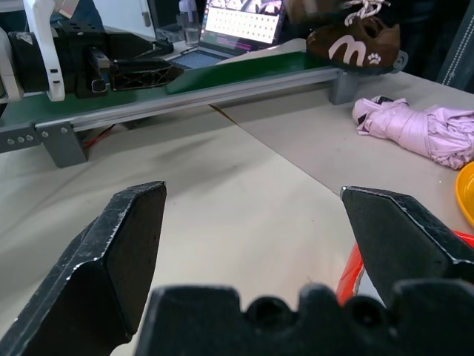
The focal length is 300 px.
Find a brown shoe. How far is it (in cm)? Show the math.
Location: (364, 46)
Endpoints: (306, 45), (399, 45)
Size in pixels = 399 - 306 = 93 px
Physical size: about 13.3 cm
Distance from the camera = focal length * physical size / size in pixels = 300 * 13.3 / 93 = 42.9 cm
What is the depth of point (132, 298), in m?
0.070
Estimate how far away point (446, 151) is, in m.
0.360
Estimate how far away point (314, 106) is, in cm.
51.8
